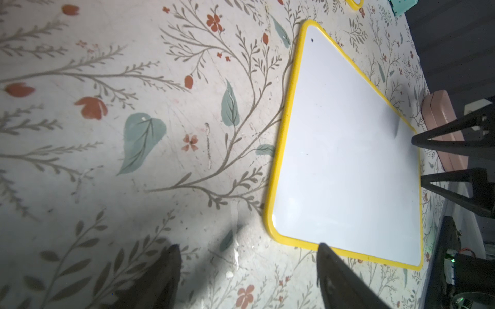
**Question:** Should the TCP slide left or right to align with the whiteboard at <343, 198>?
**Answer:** right

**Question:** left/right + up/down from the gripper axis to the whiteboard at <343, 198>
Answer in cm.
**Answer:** right 9.9cm, then down 3.2cm

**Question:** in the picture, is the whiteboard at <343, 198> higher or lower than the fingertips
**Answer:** higher

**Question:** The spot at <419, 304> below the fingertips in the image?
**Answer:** yes

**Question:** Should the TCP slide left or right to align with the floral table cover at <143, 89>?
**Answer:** left

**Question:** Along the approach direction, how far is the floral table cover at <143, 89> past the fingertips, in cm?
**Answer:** 4.1cm

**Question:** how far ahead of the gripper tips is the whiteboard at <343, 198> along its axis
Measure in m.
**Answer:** 0.078m

